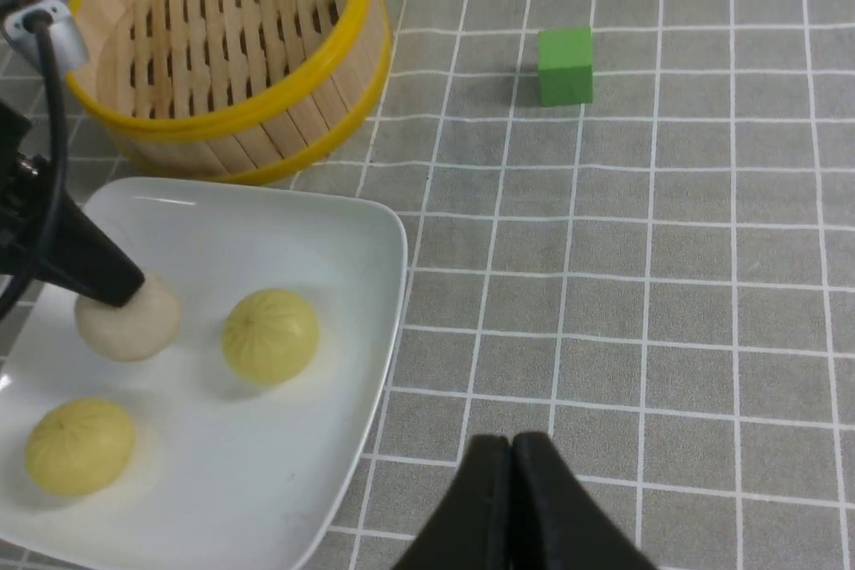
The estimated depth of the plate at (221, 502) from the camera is 40.4 cm.
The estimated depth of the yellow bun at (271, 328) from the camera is 40.5 cm.
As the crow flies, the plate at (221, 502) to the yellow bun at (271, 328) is 10.0 cm.
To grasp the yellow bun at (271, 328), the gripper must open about 5.3 cm.
